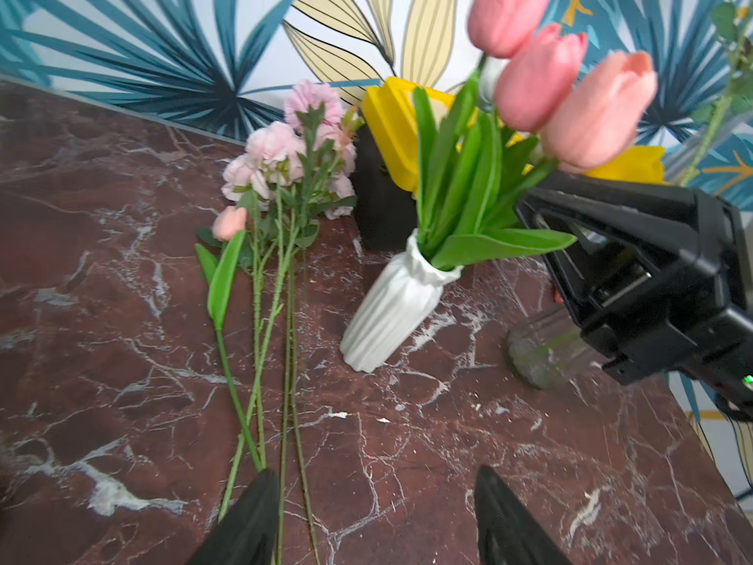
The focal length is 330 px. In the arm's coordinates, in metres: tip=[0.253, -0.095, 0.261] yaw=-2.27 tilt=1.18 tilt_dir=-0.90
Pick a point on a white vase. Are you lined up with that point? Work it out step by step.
White vase: pixel (403, 297)
Where the gripper would land, going straight down: (245, 538)
Error right in the picture ≈ 0.079 m
Error up in the picture ≈ 0.161 m
Picture right, in the arm's axes = (cos(yaw), sin(yaw)) = (cos(-2.27), sin(-2.27)) = (-0.644, -0.765)
Picture up, in the arm's axes = (-sin(yaw), cos(yaw)) = (0.765, -0.644)
Move = error right × picture right + error up × picture up = 0.079 × (-0.644, -0.765) + 0.161 × (0.765, -0.644) = (0.072, -0.164) m
New position = tip + move = (0.253, -0.095) + (0.072, -0.164) = (0.325, -0.259) m
Length of the move = √(0.072² + (-0.164)²) = 0.179 m
Lined up (within 0.02 m)? 0.179 ≥ 0.02, so no
